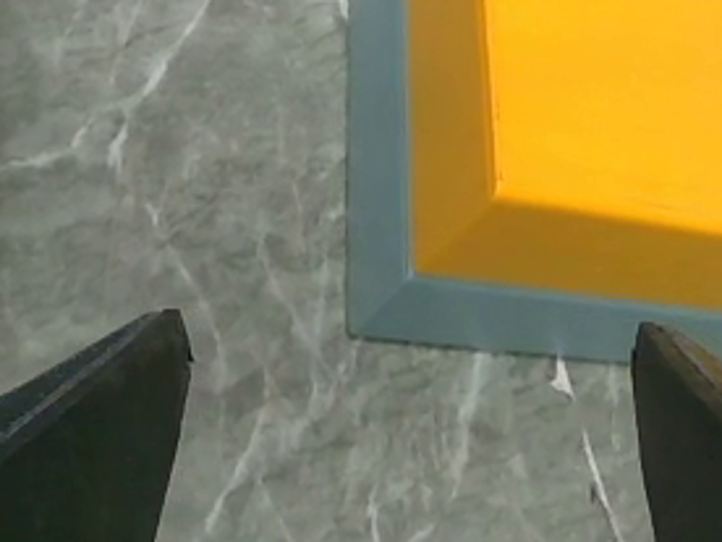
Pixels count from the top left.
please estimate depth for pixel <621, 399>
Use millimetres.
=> 478 mm.
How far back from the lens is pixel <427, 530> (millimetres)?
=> Depth: 425 mm.
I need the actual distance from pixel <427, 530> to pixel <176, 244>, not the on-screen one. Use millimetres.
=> Approximately 157 mm.
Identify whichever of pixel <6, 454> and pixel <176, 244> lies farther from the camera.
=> Looks like pixel <176, 244>.
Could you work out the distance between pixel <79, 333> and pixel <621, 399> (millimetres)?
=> Looks like 244 mm.
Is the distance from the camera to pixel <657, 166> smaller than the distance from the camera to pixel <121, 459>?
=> no
